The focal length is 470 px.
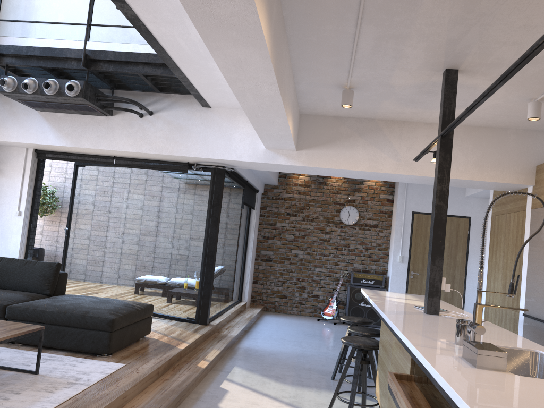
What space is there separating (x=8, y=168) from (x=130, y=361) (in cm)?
374

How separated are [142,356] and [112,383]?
82cm

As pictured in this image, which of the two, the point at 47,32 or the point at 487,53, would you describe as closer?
the point at 487,53

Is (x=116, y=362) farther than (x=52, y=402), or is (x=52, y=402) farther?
(x=116, y=362)

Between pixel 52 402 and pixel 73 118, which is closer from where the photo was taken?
pixel 52 402

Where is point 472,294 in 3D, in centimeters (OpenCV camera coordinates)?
(347, 143, 816)

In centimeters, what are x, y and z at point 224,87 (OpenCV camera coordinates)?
(-49, -127, 486)

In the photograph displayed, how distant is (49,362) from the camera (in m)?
3.75

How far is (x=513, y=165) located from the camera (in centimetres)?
523

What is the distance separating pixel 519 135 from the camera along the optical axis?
17.2 feet

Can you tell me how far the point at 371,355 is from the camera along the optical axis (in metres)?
3.74

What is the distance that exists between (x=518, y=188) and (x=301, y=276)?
4404 millimetres

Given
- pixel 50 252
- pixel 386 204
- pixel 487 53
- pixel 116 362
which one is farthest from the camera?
pixel 50 252

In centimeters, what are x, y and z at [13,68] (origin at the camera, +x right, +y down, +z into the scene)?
(-298, -165, 543)

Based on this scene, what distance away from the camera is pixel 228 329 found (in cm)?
640

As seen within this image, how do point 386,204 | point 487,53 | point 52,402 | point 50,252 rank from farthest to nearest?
1. point 50,252
2. point 386,204
3. point 487,53
4. point 52,402

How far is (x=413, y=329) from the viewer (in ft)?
9.26

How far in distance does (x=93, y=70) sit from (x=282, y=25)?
2.83m

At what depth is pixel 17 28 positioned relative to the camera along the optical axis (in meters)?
5.18

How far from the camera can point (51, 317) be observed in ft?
13.5

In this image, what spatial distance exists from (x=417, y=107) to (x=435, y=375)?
3561 millimetres

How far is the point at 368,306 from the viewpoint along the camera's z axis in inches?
332

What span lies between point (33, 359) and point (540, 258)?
192 inches
